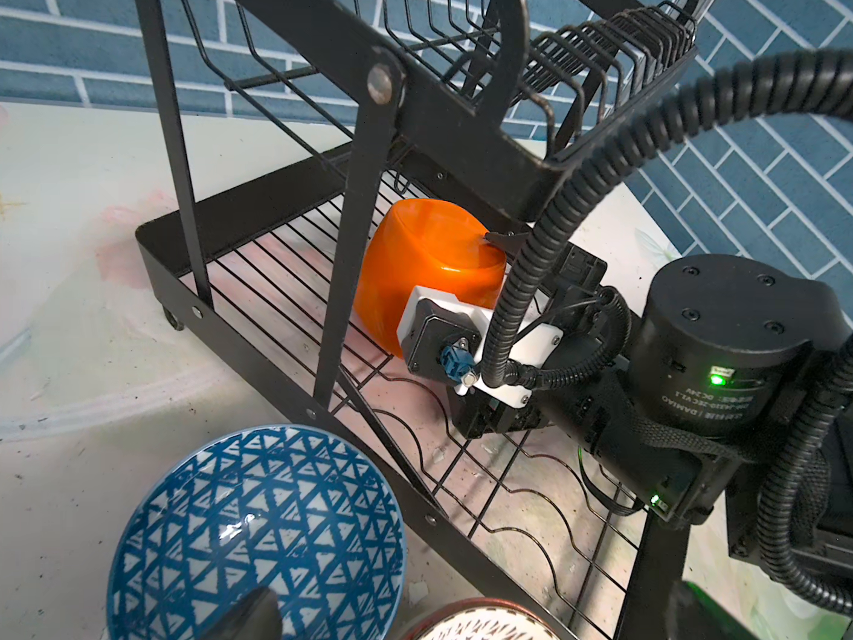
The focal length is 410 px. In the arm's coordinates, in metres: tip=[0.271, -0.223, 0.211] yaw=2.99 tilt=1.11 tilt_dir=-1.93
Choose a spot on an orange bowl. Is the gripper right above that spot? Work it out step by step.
Orange bowl: at (431, 248)
Spot straight below the gripper: (367, 637)
Offset right in the picture ≈ 0.003 m
Offset up in the picture ≈ 0.181 m
Picture right, in the arm's axes = (cos(yaw), sin(yaw)) = (cos(2.99), sin(2.99)) = (-0.989, 0.151)
Picture up, in the arm's axes = (-sin(yaw), cos(yaw)) = (-0.151, -0.989)
Move = offset right * picture right + offset up * picture up = 0.003 * (-0.989, 0.151) + 0.181 * (-0.151, -0.989) = (-0.030, -0.179) m
Target = tip + move = (0.271, -0.223) + (-0.030, -0.179) = (0.241, -0.402) m
Length of the move = sqrt((-0.030)^2 + (-0.179)^2) = 0.181 m
Lined up (within 0.02 m)? 0.181 >= 0.02, so no
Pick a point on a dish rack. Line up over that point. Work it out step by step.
Dish rack: at (414, 77)
Spot straight below the gripper: (367, 637)
Offset right in the picture ≈ -0.034 m, ignoring height (the point only appears right of the landing spot because of the viewpoint)
Offset up in the picture ≈ 0.112 m
Picture right, in the arm's axes = (cos(yaw), sin(yaw)) = (cos(2.99), sin(2.99)) = (-0.989, 0.151)
Picture up, in the arm's axes = (-sin(yaw), cos(yaw)) = (-0.151, -0.989)
Move = offset right * picture right + offset up * picture up = -0.034 * (-0.989, 0.151) + 0.112 * (-0.151, -0.989) = (0.017, -0.116) m
Target = tip + move = (0.271, -0.223) + (0.017, -0.116) = (0.288, -0.339) m
Length of the move = sqrt(0.017^2 + (-0.116)^2) = 0.117 m
Lined up before the move (within 0.02 m)? 0.117 >= 0.02, so no
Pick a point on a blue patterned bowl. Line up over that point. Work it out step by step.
Blue patterned bowl: at (277, 510)
Spot straight below the gripper: (367, 637)
Offset right in the picture ≈ -0.050 m
Offset up in the picture ≈ 0.058 m
Picture right, in the arm's axes = (cos(yaw), sin(yaw)) = (cos(2.99), sin(2.99)) = (-0.989, 0.151)
Picture up, in the arm's axes = (-sin(yaw), cos(yaw)) = (-0.151, -0.989)
Move = offset right * picture right + offset up * picture up = -0.050 * (-0.989, 0.151) + 0.058 * (-0.151, -0.989) = (0.041, -0.065) m
Target = tip + move = (0.271, -0.223) + (0.041, -0.065) = (0.312, -0.288) m
Length of the move = sqrt(0.041^2 + (-0.065)^2) = 0.077 m
Lined up before the move (within 0.02 m)? 0.077 >= 0.02, so no
